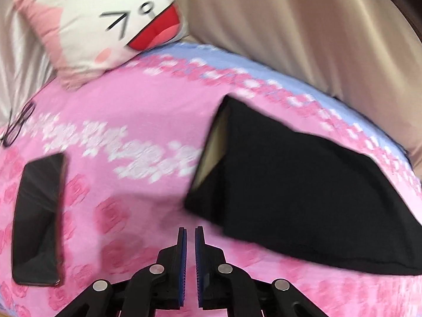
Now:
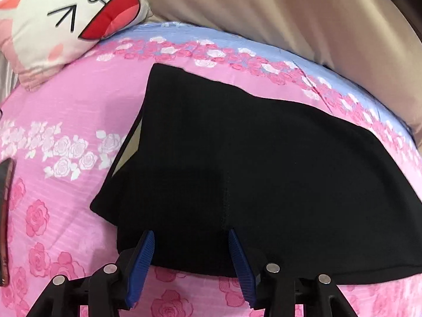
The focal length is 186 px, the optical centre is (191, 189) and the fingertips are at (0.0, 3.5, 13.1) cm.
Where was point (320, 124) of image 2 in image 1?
[331, 150]
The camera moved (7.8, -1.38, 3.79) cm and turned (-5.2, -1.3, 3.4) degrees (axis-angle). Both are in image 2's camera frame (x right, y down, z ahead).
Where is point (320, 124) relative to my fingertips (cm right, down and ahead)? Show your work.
Match in image 1: (331, 150)
Lens distortion: too large to triangulate
Depth ≈ 18.5 cm
Right of the camera ≈ 16.7 cm
Down from the camera ≈ -8.4 cm
From the fingertips = (right, down, depth) - fingertips = (16.7, -8.4, 18.5) - (0.0, 3.5, 13.1) = (16.7, -11.9, 5.4) cm
Between the fingers? no
